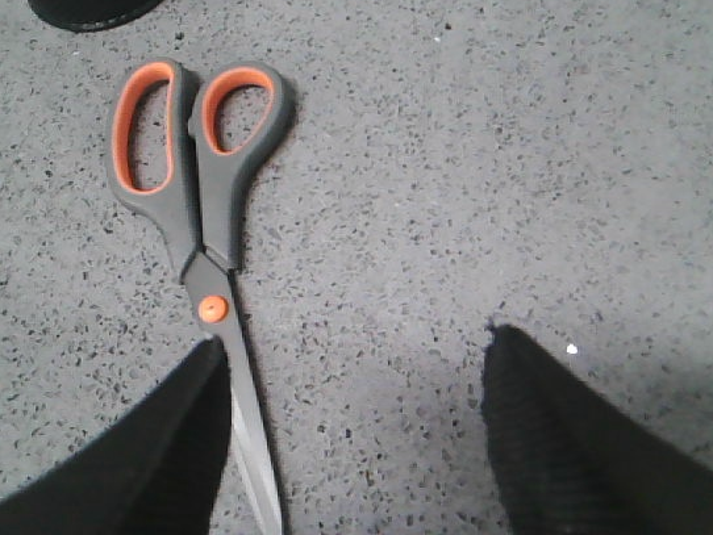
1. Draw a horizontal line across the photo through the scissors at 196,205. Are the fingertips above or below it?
In the photo, the fingertips are below the scissors at 196,205.
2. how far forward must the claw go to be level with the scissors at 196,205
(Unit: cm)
Looks like 14 cm.
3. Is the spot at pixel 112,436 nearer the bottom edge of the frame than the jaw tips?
Yes.
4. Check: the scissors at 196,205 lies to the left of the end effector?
yes
